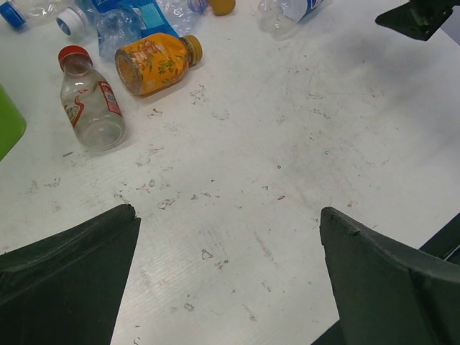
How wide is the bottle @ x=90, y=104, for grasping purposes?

approximately 5.9 centimeters

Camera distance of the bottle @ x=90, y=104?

approximately 35.9 centimeters

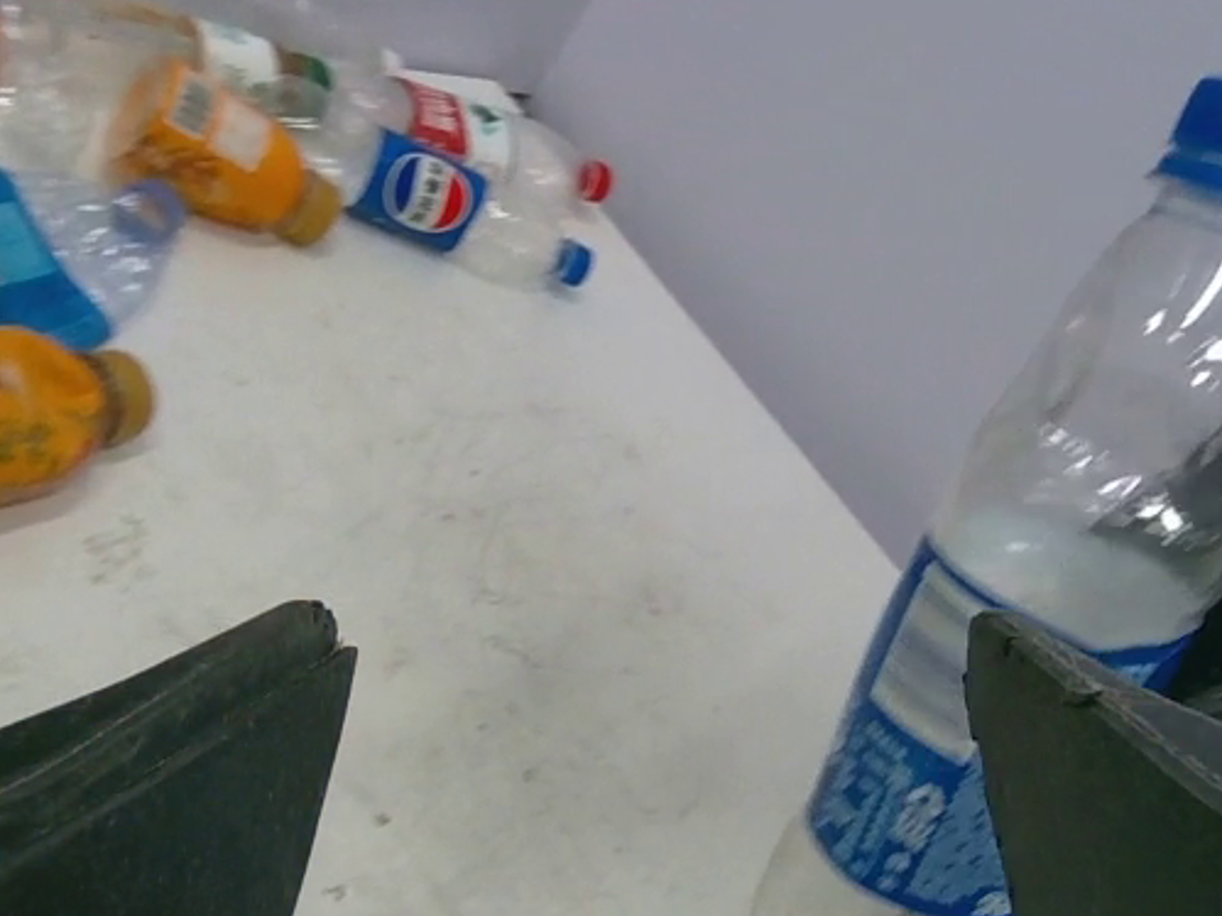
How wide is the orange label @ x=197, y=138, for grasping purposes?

approximately 5.8 centimeters

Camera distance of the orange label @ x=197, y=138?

approximately 54.0 centimeters

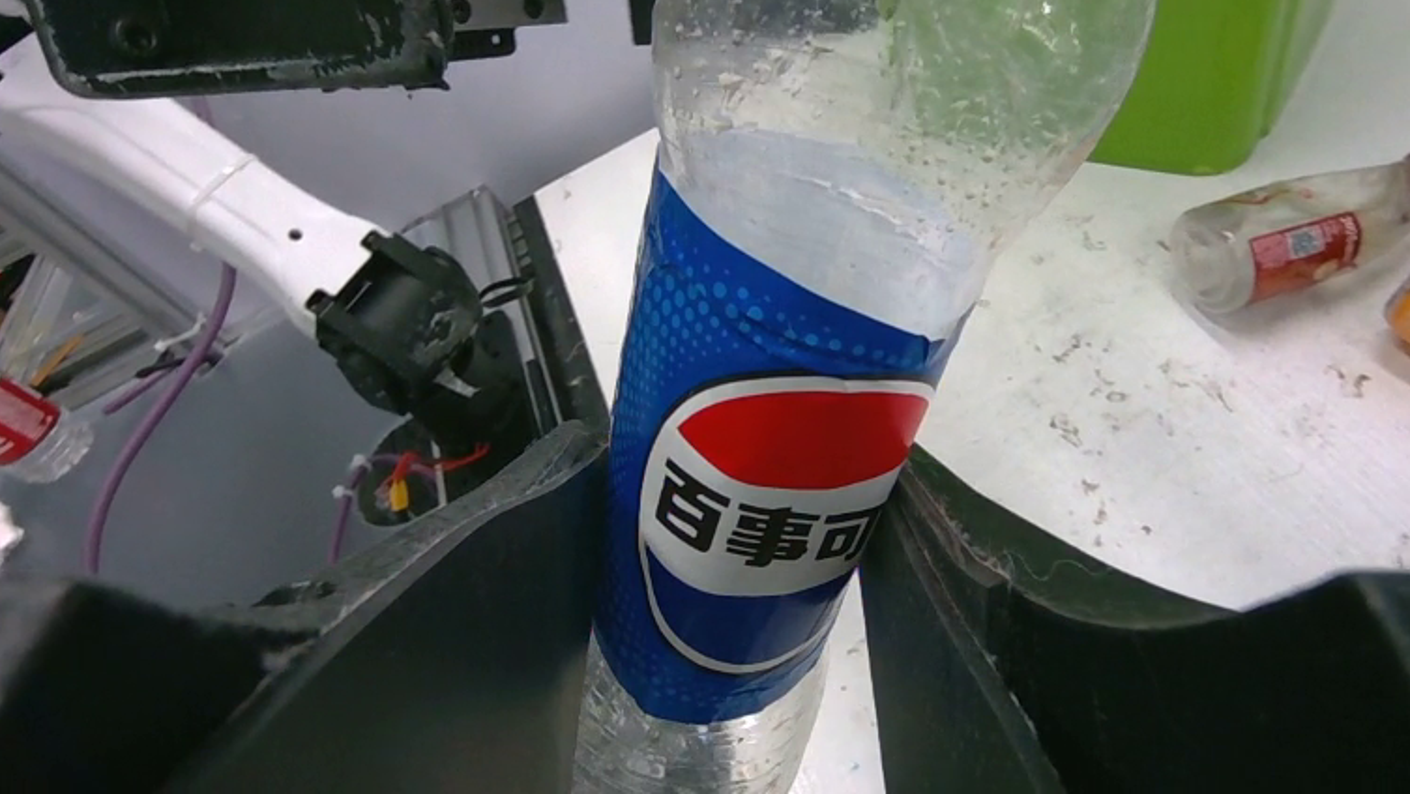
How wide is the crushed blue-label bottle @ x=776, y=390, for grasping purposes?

approximately 3.9 centimeters

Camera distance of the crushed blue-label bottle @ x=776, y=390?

approximately 9.9 centimeters

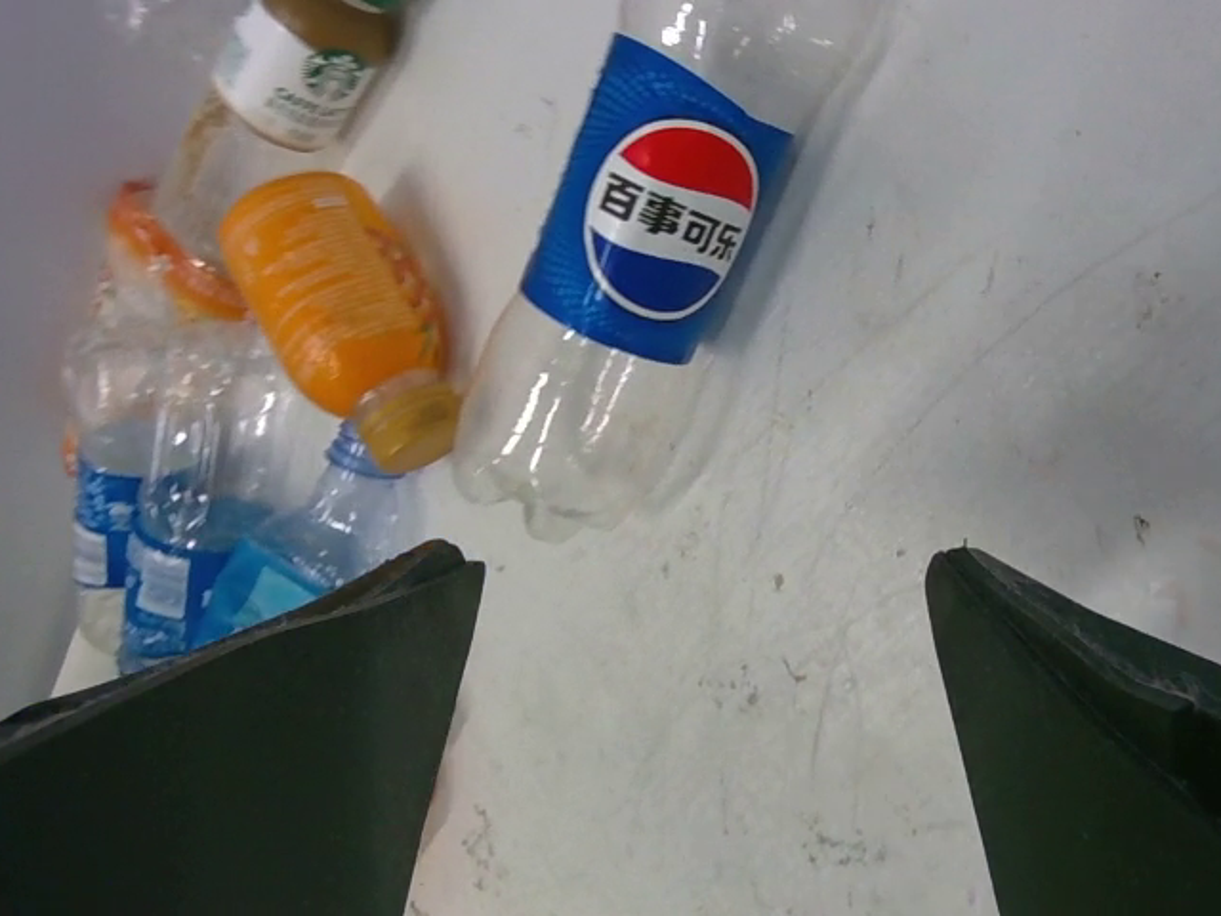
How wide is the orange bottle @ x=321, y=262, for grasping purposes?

approximately 6.2 centimeters

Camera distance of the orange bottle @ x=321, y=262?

approximately 31.0 centimeters

